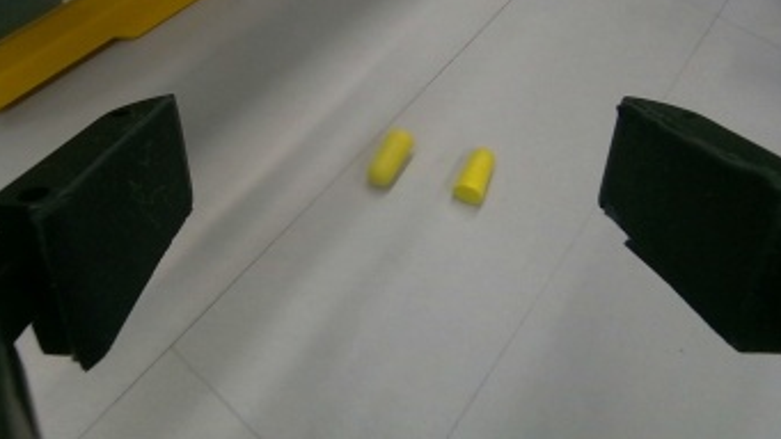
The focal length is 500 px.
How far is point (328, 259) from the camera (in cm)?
19.4
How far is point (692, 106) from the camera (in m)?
0.243
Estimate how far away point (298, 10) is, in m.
0.257
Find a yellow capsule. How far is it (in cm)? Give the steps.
Pixel: (390, 158)
Edges: (375, 183), (407, 130)
Size in the image = sqrt((407 - 375)^2 + (183 - 130)^2) = 62 px
Real size ≈ 2.7 cm
Depth = focal length * real size / size in the image = 500 * 2.7 / 62 = 21.8 cm
